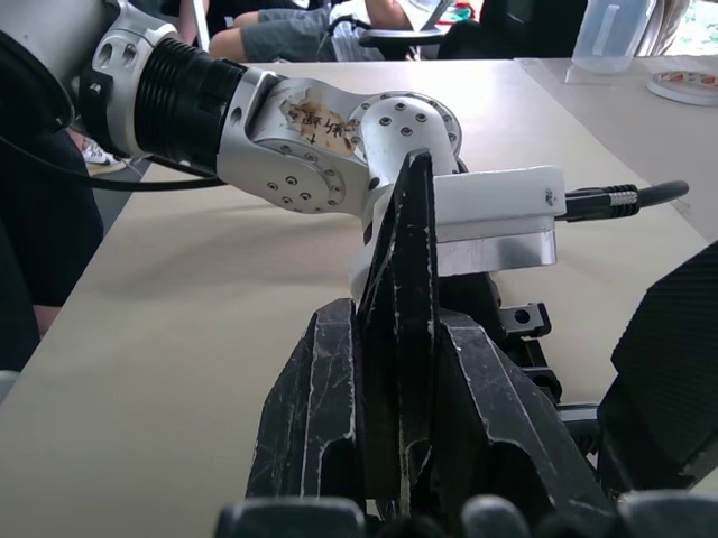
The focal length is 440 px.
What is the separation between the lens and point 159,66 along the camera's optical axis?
197 mm

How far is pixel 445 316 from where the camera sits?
0.085m

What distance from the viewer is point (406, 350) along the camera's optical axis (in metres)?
0.075

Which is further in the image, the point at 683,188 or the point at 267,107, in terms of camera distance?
the point at 267,107

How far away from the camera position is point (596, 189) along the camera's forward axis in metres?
0.137

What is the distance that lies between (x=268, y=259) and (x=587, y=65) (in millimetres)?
528

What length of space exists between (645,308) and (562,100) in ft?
1.475

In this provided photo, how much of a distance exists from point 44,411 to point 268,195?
0.462 ft

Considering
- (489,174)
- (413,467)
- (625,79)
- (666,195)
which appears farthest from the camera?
(625,79)

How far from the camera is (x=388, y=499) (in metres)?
0.084

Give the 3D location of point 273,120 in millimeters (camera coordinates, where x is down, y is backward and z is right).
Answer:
(-68, -208, -41)

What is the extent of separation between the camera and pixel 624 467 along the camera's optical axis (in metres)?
0.108

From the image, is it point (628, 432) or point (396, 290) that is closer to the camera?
point (396, 290)

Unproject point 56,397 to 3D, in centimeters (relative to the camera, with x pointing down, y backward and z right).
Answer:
(6.0, -19.7, -13.7)

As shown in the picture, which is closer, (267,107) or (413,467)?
(413,467)

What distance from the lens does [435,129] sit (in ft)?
0.682

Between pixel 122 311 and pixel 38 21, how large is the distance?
13.8cm

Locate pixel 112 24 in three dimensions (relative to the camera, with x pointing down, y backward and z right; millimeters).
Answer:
(-111, -200, -113)

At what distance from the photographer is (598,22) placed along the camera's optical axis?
545 millimetres

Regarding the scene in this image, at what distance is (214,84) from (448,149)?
112mm

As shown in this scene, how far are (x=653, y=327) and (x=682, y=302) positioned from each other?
1.0cm

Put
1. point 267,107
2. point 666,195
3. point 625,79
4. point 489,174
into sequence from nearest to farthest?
point 489,174, point 666,195, point 267,107, point 625,79

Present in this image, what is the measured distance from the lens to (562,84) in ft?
1.665
